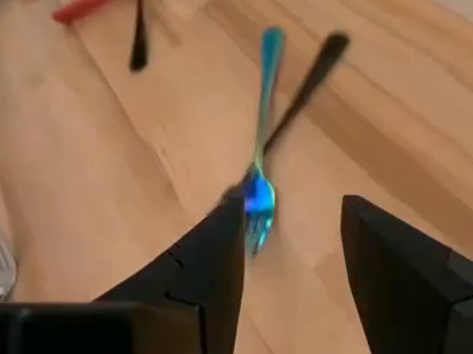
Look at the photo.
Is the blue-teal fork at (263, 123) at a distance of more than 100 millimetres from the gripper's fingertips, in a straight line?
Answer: yes
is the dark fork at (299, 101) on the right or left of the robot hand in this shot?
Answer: right
